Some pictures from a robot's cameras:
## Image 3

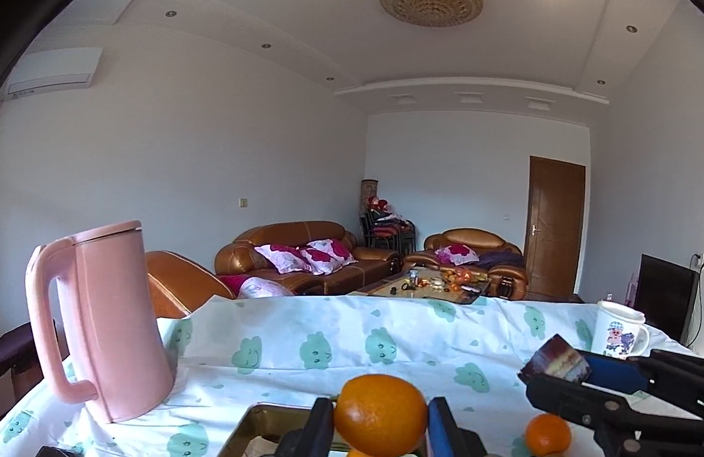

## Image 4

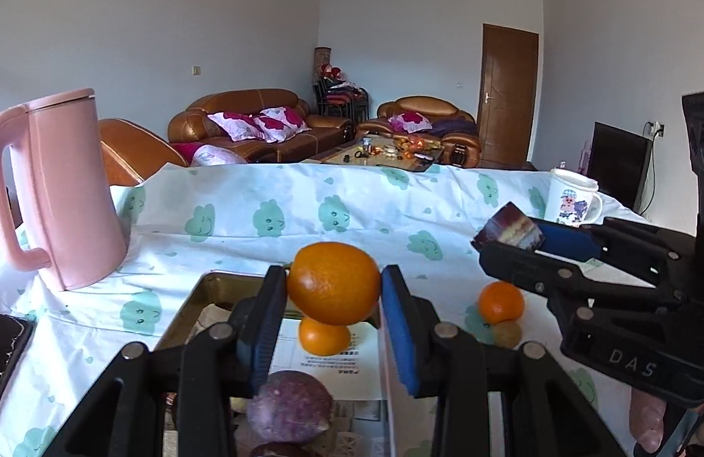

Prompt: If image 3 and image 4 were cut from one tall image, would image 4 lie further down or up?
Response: down

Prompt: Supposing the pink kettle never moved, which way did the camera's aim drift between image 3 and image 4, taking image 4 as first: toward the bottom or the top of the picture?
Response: the top

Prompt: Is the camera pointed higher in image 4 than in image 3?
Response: no

